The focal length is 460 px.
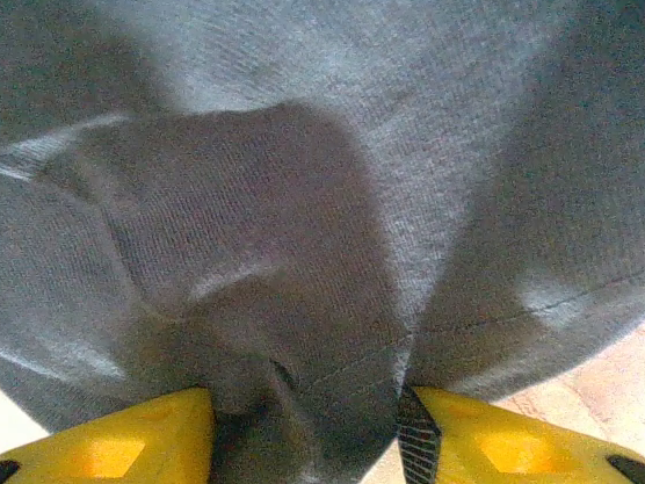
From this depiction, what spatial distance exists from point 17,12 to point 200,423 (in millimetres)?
73

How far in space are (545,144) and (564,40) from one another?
0.050 feet

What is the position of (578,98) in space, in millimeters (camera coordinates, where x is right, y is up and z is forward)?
(38, 21, 69)

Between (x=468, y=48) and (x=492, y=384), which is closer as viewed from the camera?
(x=468, y=48)

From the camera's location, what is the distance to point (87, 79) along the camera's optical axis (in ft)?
0.223

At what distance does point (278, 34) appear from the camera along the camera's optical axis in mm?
64

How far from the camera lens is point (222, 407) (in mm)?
92

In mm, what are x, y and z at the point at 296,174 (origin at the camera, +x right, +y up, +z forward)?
(-4, 11, 74)

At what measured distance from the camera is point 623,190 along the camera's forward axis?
71 mm

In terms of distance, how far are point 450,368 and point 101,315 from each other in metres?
0.064

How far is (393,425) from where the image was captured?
0.091 meters

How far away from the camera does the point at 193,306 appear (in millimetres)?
80

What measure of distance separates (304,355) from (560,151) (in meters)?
0.055

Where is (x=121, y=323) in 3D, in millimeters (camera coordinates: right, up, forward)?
(-36, -15, 80)

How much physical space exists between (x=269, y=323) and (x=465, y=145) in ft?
0.147

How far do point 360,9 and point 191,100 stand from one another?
0.092 feet

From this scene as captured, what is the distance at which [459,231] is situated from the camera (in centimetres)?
7.8

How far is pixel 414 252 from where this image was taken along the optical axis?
78 millimetres

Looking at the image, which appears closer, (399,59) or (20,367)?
(399,59)

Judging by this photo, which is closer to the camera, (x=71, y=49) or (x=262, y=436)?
(x=71, y=49)

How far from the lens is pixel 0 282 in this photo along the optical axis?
0.078 metres
